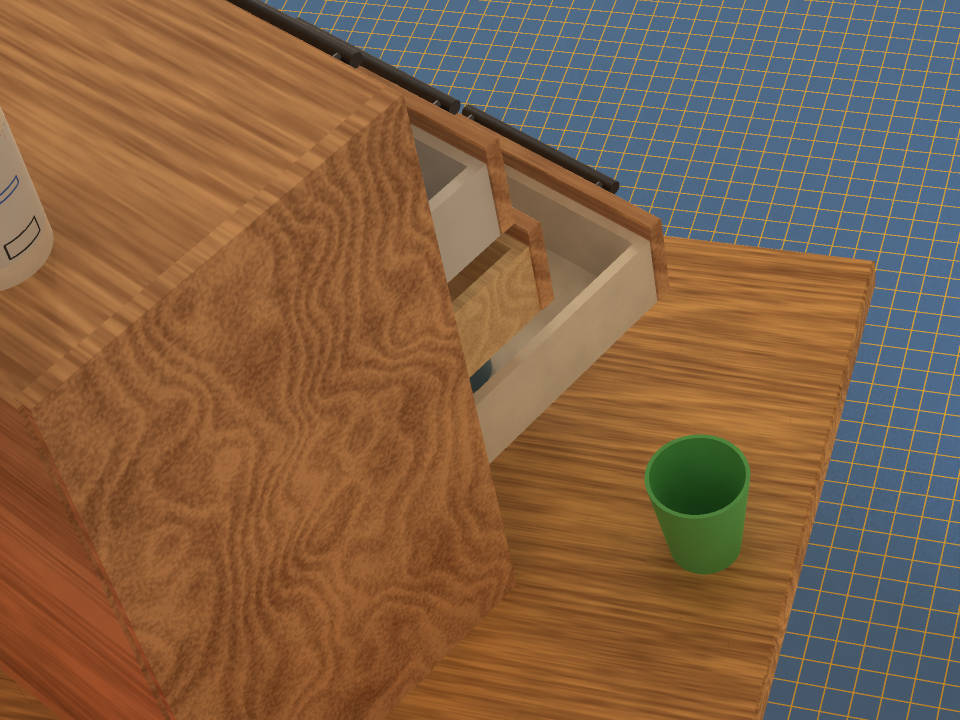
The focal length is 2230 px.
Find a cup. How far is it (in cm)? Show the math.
Pixel: (698, 490)
Edge pixels: (685, 569), (703, 435)
Size in pixels = sqrt((703 - 685)^2 + (569 - 435)^2) = 135 px
Real size ≈ 9.6 cm
Depth = focal length * real size / size in pixels = 2230 * 9.6 / 135 = 158.6 cm
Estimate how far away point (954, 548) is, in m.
2.40
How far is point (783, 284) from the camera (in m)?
1.71
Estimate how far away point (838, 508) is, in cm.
245.2
